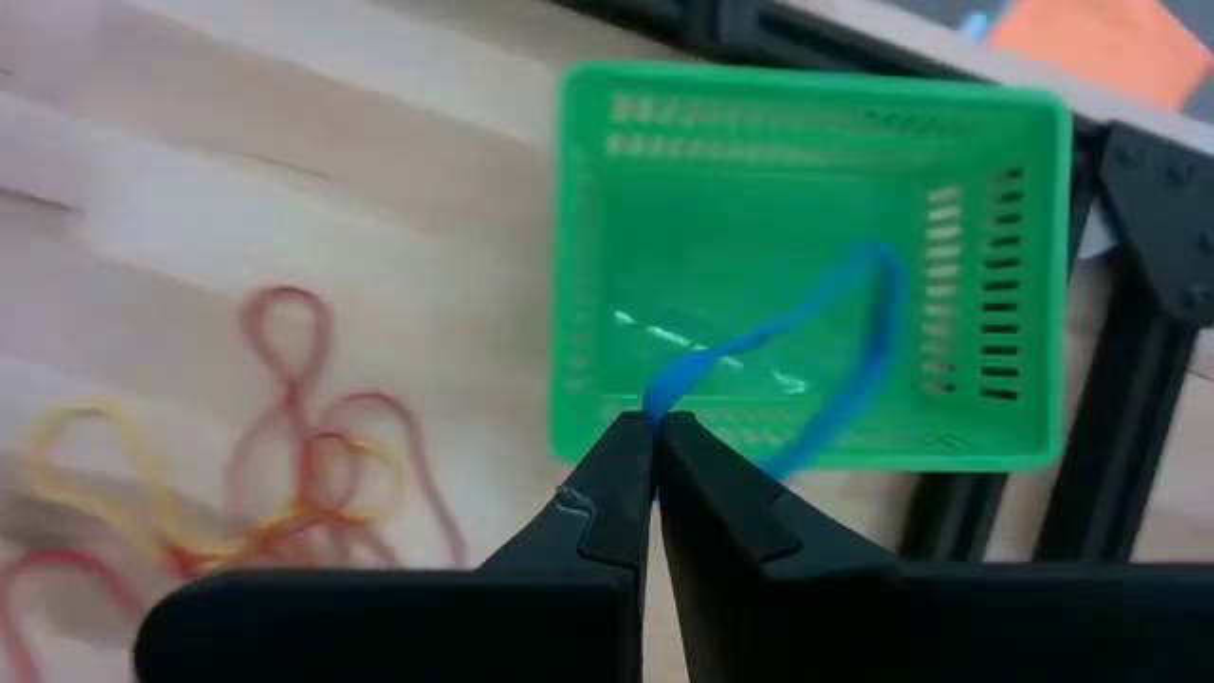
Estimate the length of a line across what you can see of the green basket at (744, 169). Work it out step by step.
Physical size ≈ 15.1 cm
Edges: (557, 259), (1065, 275)
Size in the image = √((1065 − 557)² + (275 − 259)²) = 508 px
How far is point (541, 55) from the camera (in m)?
0.229
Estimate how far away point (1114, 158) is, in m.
0.219
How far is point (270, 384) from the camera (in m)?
0.222
